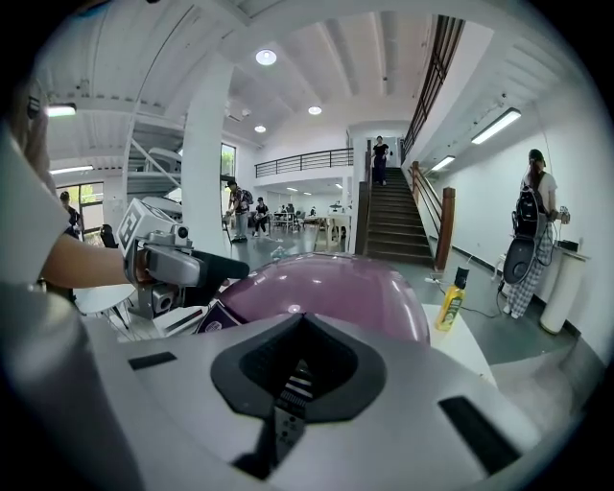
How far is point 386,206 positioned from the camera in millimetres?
3356

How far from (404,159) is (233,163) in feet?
25.79

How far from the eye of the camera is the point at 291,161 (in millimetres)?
6827

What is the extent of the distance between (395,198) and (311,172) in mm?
4317

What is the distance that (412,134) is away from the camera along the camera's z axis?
3.30 meters

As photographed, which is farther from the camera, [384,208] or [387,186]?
[387,186]

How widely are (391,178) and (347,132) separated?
3534 mm

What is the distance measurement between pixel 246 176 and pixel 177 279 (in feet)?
28.04

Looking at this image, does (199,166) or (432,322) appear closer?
(432,322)

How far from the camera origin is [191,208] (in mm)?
918

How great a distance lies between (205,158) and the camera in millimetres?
907

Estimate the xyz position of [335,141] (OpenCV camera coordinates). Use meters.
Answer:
(1.348, -4.803, 5.967)

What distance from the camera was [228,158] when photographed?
617.5 cm

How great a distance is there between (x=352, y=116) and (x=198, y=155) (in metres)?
7.45

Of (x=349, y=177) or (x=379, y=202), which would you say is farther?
(x=349, y=177)

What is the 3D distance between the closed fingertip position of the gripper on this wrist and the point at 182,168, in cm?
138.0

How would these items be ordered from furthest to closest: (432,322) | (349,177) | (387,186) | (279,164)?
(279,164) → (349,177) → (387,186) → (432,322)

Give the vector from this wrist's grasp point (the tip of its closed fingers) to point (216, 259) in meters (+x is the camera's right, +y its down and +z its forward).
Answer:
(-0.129, -0.028, 0.090)

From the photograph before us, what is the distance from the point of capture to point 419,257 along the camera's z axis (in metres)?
2.12

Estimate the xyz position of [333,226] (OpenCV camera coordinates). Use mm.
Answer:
(470, -285, 2524)

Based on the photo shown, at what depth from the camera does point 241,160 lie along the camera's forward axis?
6.70 metres

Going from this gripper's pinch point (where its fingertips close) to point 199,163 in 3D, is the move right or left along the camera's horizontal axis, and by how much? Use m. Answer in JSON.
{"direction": "left", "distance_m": 0.822}

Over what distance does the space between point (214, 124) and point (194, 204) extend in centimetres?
69.7

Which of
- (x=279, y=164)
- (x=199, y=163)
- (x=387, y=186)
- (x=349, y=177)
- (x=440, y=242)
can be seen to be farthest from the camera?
(x=279, y=164)

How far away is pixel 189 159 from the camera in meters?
0.83

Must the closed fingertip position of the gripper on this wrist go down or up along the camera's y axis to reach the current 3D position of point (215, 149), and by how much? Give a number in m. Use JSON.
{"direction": "up", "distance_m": 0.818}

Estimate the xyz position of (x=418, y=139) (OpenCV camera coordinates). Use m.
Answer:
(2.706, -2.503, 2.527)
